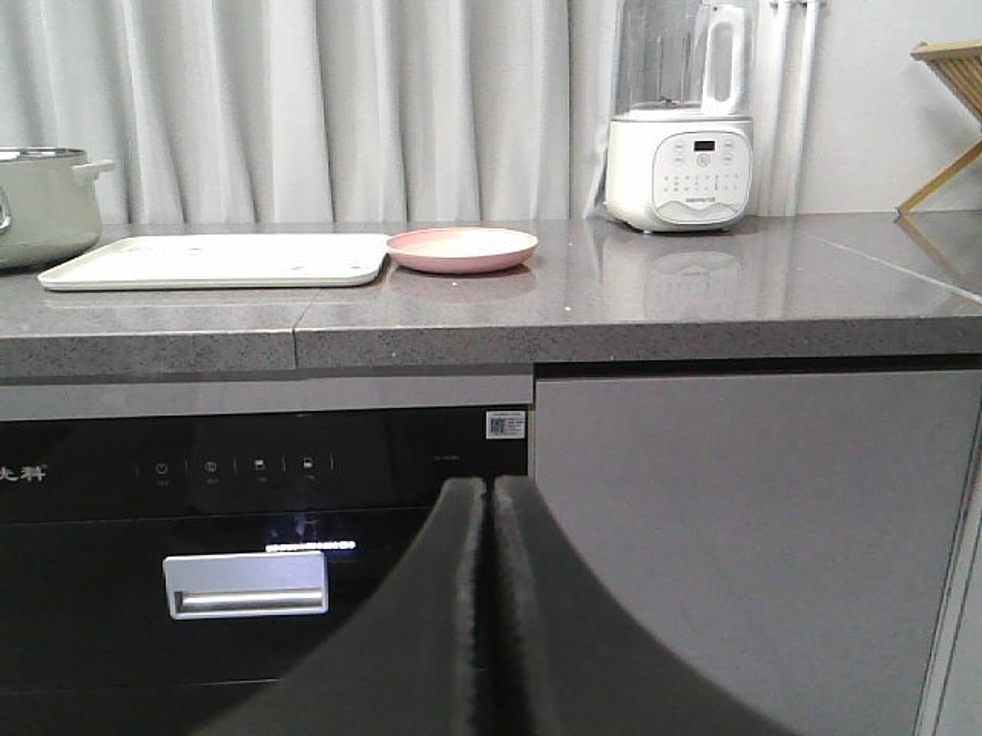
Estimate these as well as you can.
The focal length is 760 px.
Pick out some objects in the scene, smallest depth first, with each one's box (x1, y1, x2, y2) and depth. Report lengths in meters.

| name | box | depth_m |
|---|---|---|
| black built-in appliance | [0, 405, 528, 736] | 0.820 |
| gray cooking pot | [0, 147, 115, 268] | 0.943 |
| pink plate | [388, 227, 537, 274] | 1.027 |
| white blender | [605, 0, 753, 232] | 1.106 |
| white curtain | [0, 0, 617, 222] | 1.271 |

